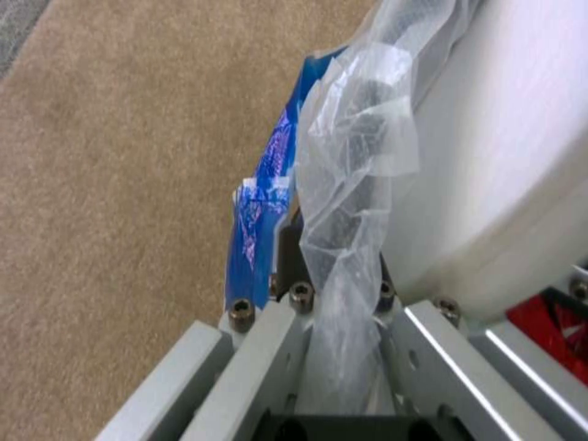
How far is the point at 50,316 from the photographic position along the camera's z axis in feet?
1.023

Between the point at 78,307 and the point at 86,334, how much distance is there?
0.024m

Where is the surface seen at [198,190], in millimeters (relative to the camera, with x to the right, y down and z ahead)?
(-119, -29, 378)

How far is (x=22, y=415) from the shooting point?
0.938ft

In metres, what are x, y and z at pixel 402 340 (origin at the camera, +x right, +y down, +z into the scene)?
(0.032, 0.026, 0.088)

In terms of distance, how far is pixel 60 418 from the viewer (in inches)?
11.38

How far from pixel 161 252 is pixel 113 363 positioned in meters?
0.098

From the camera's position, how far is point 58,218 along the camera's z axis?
1.120 ft

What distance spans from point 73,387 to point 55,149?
21.3 centimetres

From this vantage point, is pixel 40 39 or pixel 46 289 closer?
pixel 46 289

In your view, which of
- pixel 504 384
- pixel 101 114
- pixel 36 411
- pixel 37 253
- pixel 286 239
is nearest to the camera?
pixel 504 384

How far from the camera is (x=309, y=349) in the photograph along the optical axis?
0.097 meters

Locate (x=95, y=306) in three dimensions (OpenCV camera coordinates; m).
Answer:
(-0.213, 0.069, 0.322)

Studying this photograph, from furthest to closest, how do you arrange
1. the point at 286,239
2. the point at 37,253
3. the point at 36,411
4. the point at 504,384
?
the point at 37,253
the point at 36,411
the point at 286,239
the point at 504,384

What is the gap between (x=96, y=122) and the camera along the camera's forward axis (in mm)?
382

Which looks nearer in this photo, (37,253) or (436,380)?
(436,380)

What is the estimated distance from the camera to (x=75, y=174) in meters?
0.359

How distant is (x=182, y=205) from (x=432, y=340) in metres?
0.342

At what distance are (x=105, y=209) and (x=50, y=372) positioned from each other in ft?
0.449

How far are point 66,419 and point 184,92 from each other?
31.4 centimetres

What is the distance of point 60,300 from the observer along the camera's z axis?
0.318 m

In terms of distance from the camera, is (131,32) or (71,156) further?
(131,32)

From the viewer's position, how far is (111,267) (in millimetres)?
335
